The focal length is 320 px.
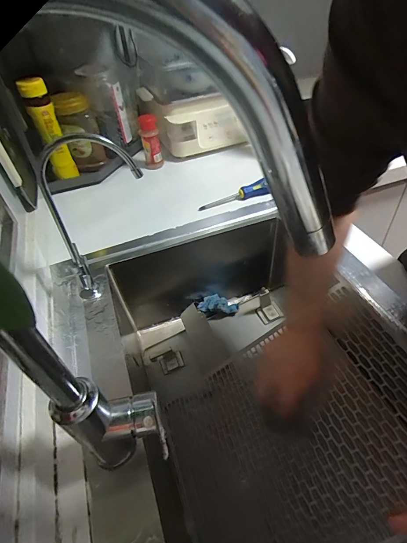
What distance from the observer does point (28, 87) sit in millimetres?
638

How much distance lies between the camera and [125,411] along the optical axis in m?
0.315

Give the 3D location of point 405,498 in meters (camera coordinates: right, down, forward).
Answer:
(0.221, 0.249, 0.351)

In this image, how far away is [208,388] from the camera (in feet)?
1.852

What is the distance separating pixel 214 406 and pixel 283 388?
5.99 inches

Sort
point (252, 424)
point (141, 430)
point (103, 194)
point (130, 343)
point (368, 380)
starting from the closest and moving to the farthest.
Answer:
point (141, 430) → point (368, 380) → point (252, 424) → point (130, 343) → point (103, 194)

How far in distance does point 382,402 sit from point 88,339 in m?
0.419

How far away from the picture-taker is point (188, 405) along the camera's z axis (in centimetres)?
56.6

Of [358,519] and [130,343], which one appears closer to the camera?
[358,519]

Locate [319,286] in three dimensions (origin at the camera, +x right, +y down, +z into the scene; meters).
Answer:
(0.190, 0.024, 0.521)

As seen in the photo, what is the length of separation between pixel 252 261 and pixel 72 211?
442 mm

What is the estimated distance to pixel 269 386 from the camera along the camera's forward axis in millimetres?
440

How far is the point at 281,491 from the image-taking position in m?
0.408

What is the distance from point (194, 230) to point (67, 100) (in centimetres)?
42.1

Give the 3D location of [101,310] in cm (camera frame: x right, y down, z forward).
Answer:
(-16.7, 6.3, 52.2)

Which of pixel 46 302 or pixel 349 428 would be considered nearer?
pixel 349 428

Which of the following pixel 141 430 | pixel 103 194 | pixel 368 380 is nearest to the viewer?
pixel 141 430

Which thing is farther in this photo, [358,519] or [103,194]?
[103,194]

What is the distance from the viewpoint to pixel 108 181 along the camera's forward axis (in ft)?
2.688

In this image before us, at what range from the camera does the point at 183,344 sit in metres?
0.700

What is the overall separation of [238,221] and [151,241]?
19.1 centimetres

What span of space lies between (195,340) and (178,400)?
0.152 m

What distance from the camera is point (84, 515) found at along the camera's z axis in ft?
1.079
